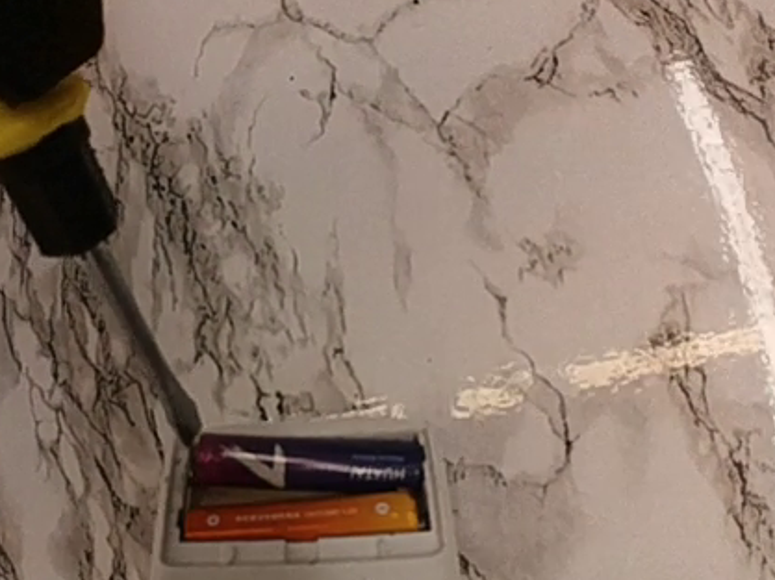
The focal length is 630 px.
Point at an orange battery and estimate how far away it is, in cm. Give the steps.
Position in the image: (384, 512)
Edge pixels: (183, 530), (418, 510)
Size in the image = √((418 − 183)² + (530 − 510)²) = 236 px
Actual size ≈ 4.2 cm
Depth = focal length × actual size ÷ size in the image = 630 × 4.2 ÷ 236 = 11.2 cm
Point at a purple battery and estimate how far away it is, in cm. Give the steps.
Position in the image: (260, 462)
Edge pixels: (193, 461), (423, 466)
Size in the image = √((423 − 193)² + (466 − 461)²) = 230 px
Actual size ≈ 4.3 cm
Depth = focal length × actual size ÷ size in the image = 630 × 4.3 ÷ 230 = 11.8 cm
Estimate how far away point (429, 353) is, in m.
0.175
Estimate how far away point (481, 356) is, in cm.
16.9
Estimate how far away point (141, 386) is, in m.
0.213
